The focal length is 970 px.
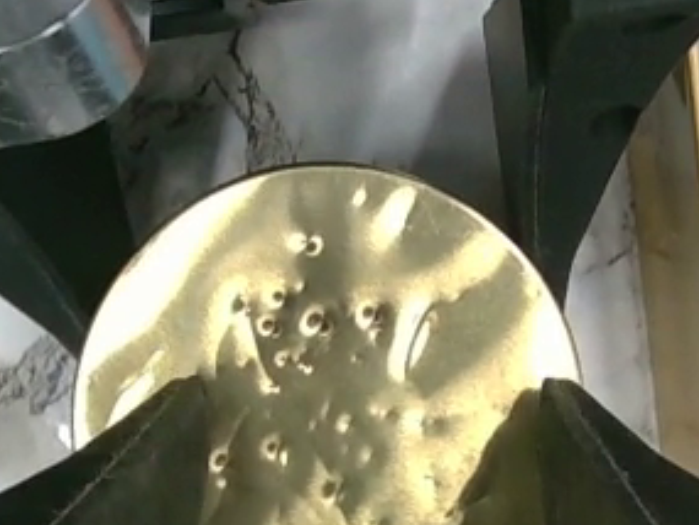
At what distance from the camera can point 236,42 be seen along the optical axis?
22.0 cm

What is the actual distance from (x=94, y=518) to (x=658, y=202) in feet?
0.458

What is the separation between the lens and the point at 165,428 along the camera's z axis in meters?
0.126

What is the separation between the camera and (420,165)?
0.219m

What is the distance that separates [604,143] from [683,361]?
0.068 meters

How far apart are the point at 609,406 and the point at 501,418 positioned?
3.04 inches

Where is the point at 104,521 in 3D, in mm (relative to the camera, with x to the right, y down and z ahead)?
(-25, 27, 101)

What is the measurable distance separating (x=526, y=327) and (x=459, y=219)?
0.066 ft

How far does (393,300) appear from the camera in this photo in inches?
6.02

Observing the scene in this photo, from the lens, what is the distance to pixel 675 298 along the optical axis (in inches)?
7.60

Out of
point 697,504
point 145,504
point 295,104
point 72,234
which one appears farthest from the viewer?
point 295,104

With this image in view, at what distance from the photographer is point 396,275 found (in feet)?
0.502

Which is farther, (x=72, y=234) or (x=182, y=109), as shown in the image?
(x=182, y=109)

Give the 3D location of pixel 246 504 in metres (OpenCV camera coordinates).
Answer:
(-0.016, 0.038, 0.151)

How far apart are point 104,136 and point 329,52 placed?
5.3 cm

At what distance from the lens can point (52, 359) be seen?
222 mm

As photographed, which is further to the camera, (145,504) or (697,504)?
(145,504)

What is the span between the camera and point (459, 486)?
0.492 ft

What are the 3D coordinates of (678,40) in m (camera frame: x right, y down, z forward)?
(0.042, -0.028, 0.121)

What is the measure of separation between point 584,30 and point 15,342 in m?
0.157

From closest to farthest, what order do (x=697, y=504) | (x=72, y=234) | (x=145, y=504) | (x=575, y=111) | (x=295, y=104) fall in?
(x=697, y=504) < (x=145, y=504) < (x=575, y=111) < (x=72, y=234) < (x=295, y=104)

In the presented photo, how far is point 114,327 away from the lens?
6.12 inches

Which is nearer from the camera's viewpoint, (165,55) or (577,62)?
(577,62)
